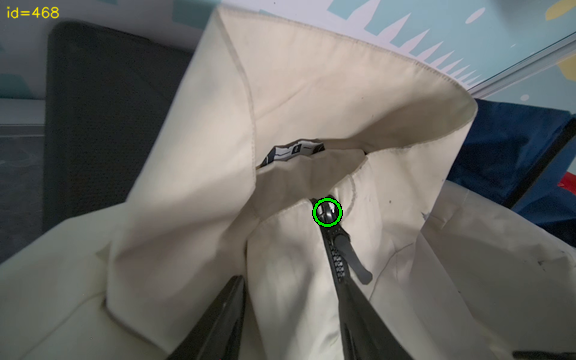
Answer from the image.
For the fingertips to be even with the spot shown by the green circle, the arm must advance 36 mm.
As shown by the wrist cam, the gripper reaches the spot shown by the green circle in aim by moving up.
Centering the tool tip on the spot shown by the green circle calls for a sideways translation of 22 mm right.
